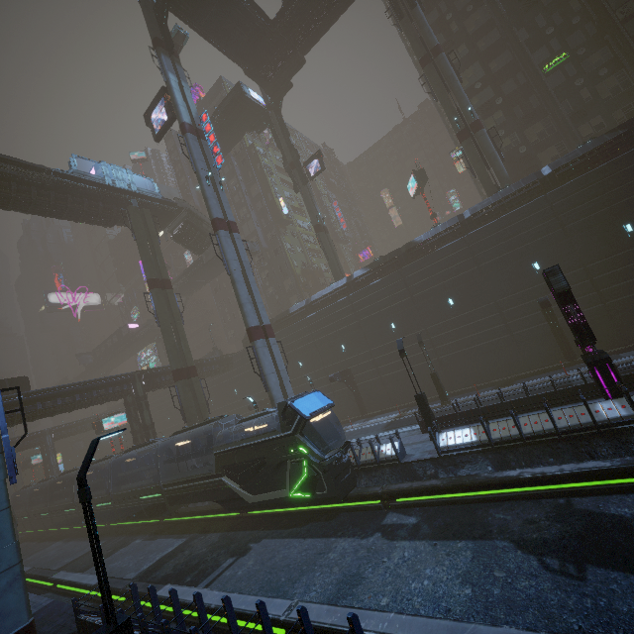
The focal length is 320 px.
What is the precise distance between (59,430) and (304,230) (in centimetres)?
5214

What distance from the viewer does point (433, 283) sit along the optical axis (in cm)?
2817

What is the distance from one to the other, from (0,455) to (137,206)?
1126 inches

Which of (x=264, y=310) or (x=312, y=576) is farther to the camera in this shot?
(x=264, y=310)

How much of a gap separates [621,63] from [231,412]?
55.9m

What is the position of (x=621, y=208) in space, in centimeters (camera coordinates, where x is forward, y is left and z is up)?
(2122, -2039, 726)

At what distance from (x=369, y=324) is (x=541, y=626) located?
2595 cm

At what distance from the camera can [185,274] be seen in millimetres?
49438

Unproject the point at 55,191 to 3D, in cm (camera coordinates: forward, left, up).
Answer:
(2903, 2391, 1148)

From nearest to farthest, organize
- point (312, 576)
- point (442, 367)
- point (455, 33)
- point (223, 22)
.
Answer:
point (312, 576), point (442, 367), point (223, 22), point (455, 33)

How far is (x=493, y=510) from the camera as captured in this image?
430 inches

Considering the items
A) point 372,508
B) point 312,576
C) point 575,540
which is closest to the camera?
point 575,540

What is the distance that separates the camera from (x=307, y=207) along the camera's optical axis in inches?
1527

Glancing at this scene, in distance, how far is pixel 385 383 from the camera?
3123 centimetres

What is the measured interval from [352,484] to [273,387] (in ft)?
29.0

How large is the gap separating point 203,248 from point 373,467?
35206mm

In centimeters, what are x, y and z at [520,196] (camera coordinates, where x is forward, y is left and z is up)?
(2489, -1598, 945)

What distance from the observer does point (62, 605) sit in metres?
13.4

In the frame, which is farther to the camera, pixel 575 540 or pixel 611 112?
pixel 611 112

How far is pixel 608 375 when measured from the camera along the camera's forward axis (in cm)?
1201

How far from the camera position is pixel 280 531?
15.4 metres

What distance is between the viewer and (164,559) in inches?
682

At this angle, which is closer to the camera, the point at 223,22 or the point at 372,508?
the point at 372,508
